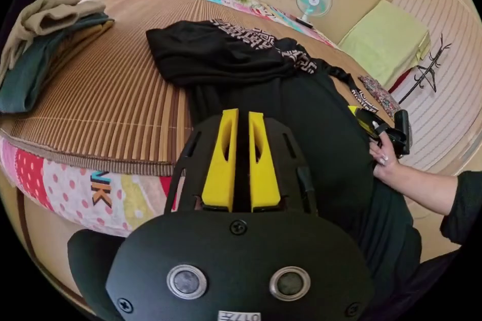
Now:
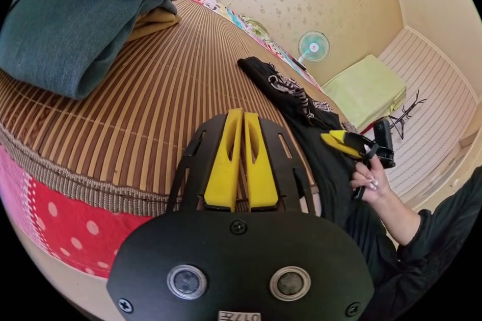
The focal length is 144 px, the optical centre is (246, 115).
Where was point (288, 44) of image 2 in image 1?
[286, 4]
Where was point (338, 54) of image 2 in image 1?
[346, 4]
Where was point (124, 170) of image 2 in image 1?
moved
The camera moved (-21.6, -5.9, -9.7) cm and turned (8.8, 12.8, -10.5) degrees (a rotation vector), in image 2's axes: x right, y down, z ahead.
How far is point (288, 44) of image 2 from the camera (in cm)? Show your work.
Match in image 1: (286, 4)
Lens distortion: too large to triangulate
Depth ~ 181.7 cm
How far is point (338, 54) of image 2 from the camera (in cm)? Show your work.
Match in image 1: (346, 4)
Lens distortion: too large to triangulate
Depth ~ 200.1 cm
